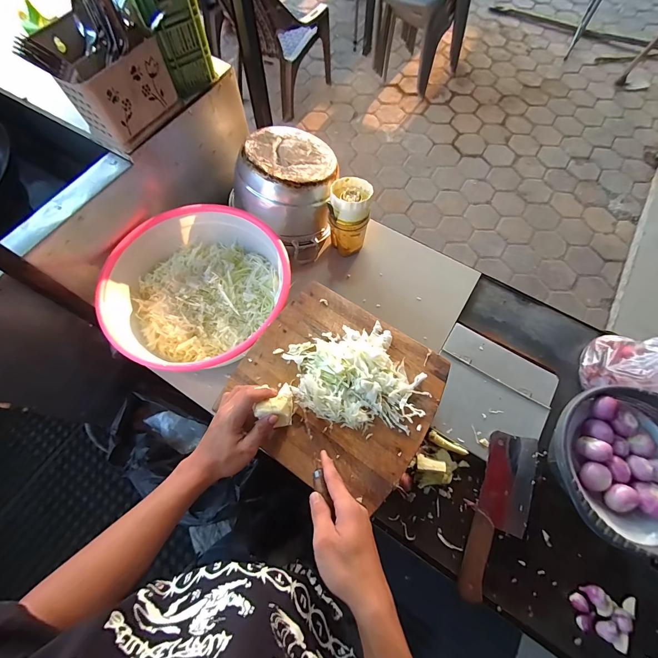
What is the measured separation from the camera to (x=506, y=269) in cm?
184.4

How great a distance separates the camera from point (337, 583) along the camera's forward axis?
31.9 centimetres

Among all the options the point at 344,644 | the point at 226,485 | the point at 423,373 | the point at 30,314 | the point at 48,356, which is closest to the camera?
the point at 344,644

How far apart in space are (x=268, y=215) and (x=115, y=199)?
0.28 meters

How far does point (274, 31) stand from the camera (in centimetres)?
191.0

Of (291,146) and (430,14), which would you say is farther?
(430,14)

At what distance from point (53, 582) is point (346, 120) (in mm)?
2716

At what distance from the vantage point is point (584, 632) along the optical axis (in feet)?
1.66

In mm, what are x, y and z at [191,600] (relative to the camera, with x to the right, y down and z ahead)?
(-137, 269, 319)

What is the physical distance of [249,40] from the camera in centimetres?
61.1

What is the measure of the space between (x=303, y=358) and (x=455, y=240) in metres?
1.73

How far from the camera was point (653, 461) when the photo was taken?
1.794 feet

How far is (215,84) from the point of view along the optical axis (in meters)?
0.63

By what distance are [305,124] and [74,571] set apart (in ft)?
8.54

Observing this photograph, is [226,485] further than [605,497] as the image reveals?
Yes

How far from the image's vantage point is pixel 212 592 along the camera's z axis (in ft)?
1.05

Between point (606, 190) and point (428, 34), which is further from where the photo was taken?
point (606, 190)

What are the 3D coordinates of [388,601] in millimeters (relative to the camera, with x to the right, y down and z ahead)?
(59, 271, 320)

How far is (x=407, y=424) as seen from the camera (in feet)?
1.61

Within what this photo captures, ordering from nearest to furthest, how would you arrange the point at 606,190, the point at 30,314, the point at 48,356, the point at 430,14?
the point at 30,314, the point at 48,356, the point at 430,14, the point at 606,190

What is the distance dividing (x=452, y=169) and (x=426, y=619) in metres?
2.38

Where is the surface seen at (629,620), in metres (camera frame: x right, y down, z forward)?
(0.469, 0.455, 0.502)

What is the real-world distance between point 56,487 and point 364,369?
1655mm
